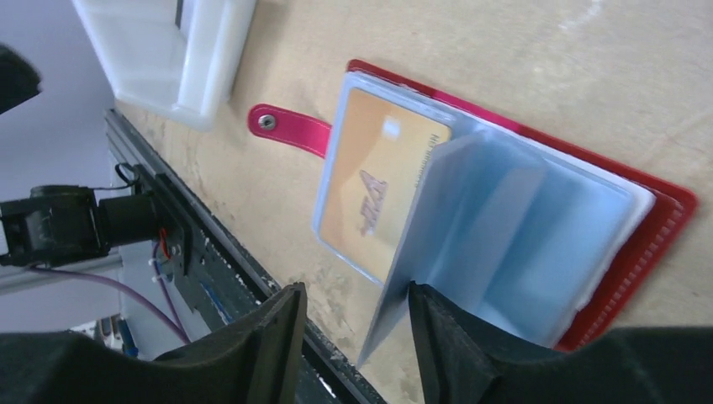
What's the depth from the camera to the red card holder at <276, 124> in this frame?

0.22 metres.

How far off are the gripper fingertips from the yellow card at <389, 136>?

0.07 metres.

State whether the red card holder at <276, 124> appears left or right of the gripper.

Left.

